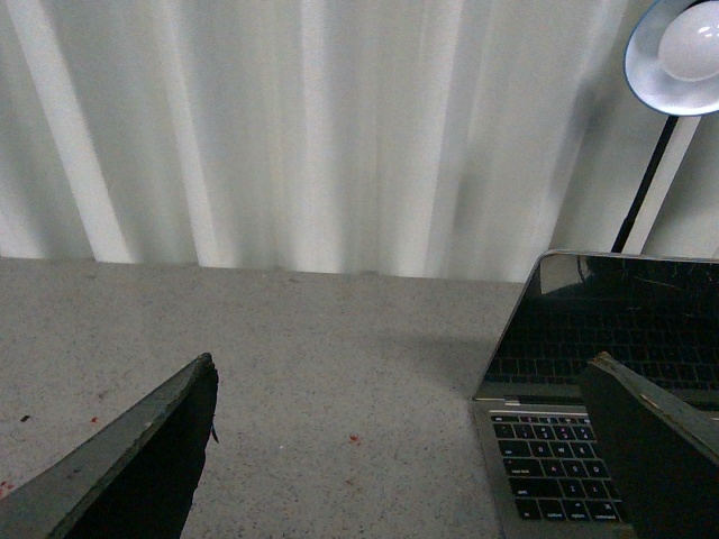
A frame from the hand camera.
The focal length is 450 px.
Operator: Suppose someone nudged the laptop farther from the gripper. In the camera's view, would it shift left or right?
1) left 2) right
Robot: 2)
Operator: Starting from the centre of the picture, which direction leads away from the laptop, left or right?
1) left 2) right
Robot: 1)
